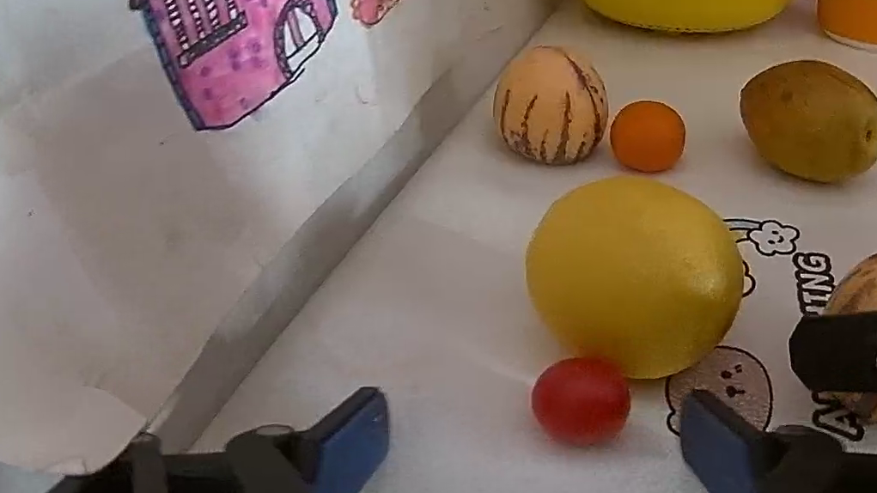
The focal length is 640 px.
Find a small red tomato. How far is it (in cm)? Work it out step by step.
Pixel: (578, 396)
Edge pixels: (532, 401), (630, 401)
Apparent size = 630 - 532 = 98 px
Real size ≈ 2.5 cm
Distance = focal length × real size / apparent size = 640 × 2.5 / 98 = 16.3 cm
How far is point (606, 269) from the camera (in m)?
0.159
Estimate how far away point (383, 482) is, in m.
0.150
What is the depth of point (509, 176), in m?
0.277
